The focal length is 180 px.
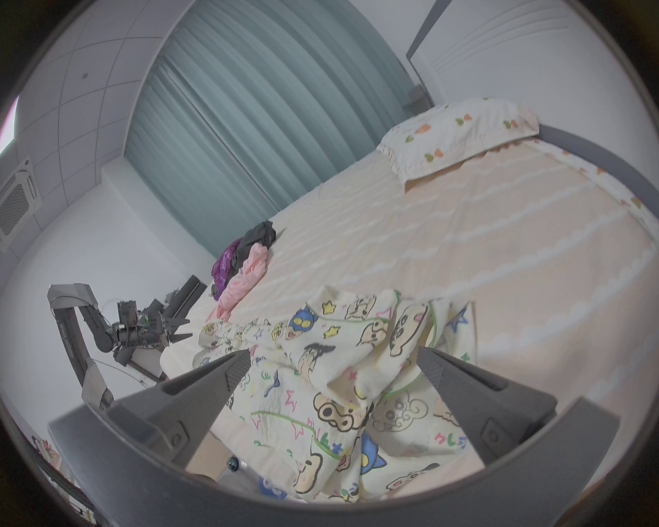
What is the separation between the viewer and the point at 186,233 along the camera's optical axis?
232.5cm

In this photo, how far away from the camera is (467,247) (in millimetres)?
191

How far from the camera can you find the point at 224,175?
164.7cm

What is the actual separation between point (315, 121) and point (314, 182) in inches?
21.36

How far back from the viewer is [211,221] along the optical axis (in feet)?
7.000

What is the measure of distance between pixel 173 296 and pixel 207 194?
1.521m

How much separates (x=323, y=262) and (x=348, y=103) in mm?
1444

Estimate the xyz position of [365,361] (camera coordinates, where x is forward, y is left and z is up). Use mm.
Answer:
(137, -31, -82)

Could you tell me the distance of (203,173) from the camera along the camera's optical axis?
165.0cm

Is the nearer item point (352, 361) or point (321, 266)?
point (352, 361)

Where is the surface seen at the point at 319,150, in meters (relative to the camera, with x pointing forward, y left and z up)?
(1.380, 0.085, 0.988)

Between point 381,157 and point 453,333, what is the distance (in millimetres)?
867

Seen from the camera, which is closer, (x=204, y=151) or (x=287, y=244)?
(x=287, y=244)

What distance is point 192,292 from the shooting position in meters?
2.206

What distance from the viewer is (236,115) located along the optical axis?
121.5cm

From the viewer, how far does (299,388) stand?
156 mm

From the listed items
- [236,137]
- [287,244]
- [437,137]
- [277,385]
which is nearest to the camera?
[277,385]

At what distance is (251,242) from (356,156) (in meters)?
1.180

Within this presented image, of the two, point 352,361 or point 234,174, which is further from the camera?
point 234,174

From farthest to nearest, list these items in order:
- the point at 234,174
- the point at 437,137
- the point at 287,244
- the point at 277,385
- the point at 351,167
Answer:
the point at 234,174 → the point at 351,167 → the point at 287,244 → the point at 437,137 → the point at 277,385

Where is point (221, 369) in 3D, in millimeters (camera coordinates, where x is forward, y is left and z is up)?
(64, 47, -46)

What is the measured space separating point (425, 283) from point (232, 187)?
2148mm

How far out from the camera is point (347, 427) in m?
0.107
